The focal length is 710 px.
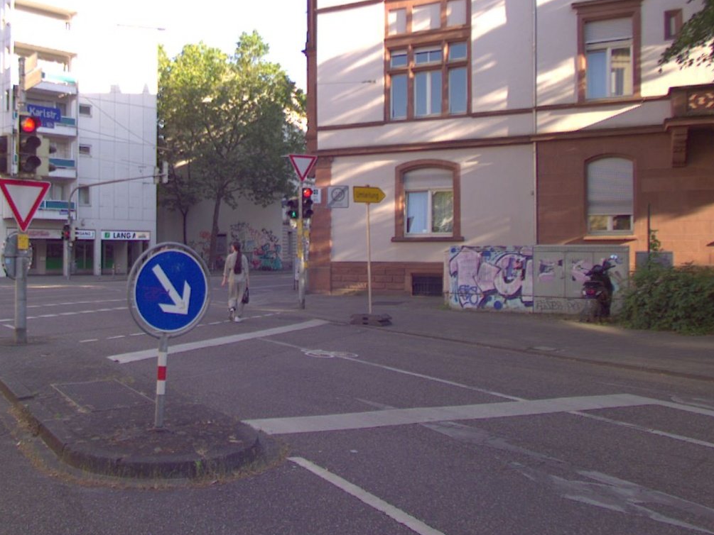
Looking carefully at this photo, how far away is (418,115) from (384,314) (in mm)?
8358

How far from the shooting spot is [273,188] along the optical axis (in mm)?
59829

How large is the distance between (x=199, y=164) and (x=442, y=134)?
34319 mm

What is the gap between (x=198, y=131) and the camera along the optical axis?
54.2m

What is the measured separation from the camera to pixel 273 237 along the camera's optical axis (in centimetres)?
6429

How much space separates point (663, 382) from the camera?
9613mm

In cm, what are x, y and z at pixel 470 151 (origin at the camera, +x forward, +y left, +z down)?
(2302, -345, -353)

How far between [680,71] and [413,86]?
7.42 meters

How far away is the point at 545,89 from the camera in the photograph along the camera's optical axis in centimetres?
2217

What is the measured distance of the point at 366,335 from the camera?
1433 centimetres

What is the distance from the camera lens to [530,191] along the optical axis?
73.9ft

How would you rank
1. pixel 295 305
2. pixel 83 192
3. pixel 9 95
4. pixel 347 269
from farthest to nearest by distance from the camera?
pixel 83 192
pixel 9 95
pixel 347 269
pixel 295 305

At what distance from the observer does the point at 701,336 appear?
1388 centimetres

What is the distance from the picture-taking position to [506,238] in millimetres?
22743

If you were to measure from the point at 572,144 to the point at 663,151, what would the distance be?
90.6 inches

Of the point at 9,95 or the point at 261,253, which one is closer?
the point at 9,95

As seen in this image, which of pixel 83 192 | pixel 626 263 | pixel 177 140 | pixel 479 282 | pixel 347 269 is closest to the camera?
pixel 626 263

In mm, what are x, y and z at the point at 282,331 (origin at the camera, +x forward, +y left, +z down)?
(14191, 1505, 1232)

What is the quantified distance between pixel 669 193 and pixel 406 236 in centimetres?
746

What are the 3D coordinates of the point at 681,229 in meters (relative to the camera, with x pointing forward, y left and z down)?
(21.21, -8.65, -1.04)

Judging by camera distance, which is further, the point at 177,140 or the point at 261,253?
the point at 261,253

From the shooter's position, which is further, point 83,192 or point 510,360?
point 83,192

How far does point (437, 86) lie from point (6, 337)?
2153 centimetres
